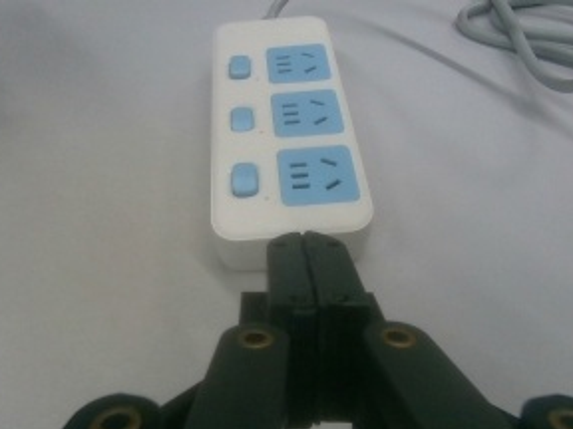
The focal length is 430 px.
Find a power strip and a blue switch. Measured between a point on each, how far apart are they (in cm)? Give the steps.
Power strip: at (289, 181), depth ≈ 19.6 cm
Blue switch: at (245, 173), depth ≈ 19.7 cm
Gap across the image ≈ 2.0 cm
Depth gap = 19.7 - 19.6 = 0.1 cm
Total distance = √(gap across the image² + depth gap²) = √(2.0² + 0.1²) = 2.0 cm
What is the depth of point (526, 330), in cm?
18.5
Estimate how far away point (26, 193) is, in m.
0.24
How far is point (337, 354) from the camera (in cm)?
8.0
